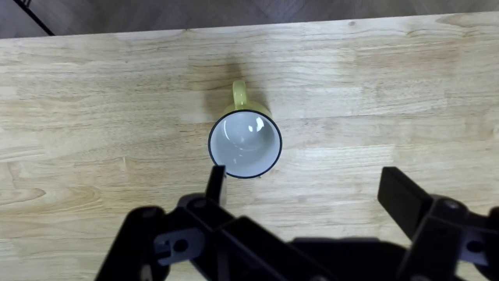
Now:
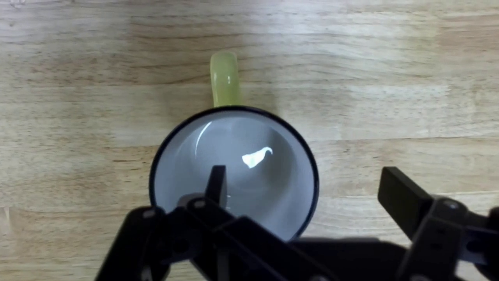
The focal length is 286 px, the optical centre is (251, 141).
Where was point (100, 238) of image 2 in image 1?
[173, 173]
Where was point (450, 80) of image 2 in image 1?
[363, 84]
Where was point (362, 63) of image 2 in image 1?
[313, 76]
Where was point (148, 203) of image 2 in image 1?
[198, 154]
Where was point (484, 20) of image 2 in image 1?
[381, 51]
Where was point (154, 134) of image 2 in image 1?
[201, 117]
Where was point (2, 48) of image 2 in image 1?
[121, 74]
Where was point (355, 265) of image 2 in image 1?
on the gripper
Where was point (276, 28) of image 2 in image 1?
[265, 59]
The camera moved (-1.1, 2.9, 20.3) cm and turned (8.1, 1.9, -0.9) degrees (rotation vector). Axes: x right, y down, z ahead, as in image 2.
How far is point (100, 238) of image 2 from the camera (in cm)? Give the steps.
Same point in image 1: (173, 173)
Lens distortion: small
Corrected for the turn = (173, 173) rotated by (-8.1, -1.9, 0.9) degrees = (160, 214)
Disparity in x = 160 − 100 = 60 px
Pixels from centre = 160 − 251 = -91 px
Depth = (focal length × move right − pixels from centre × move ahead) ÷ disparity = (286 × (-1.1) − (-91) × 20.3) ÷ 60 = (-314.6 − (-1847.3)) ÷ 60 = 1532.7 ÷ 60 = 25.5 cm
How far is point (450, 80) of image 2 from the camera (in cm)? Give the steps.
Same point in image 1: (363, 84)
Lens distortion: small
Corrected for the turn = (363, 84) rotated by (-8.1, -1.9, 0.9) degrees = (351, 127)
Disparity in x = 351 − 450 = -99 px
Pixels from centre = 351 − 251 = 100 px
Depth = (focal length × move right − pixels from centre × move ahead) ÷ disparity = (286 × (-1.1) − 100 × 20.3) ÷ (-99) = (-314.6 − 2030) ÷ (-99) = -2344.6 ÷ (-99) = 23.7 cm
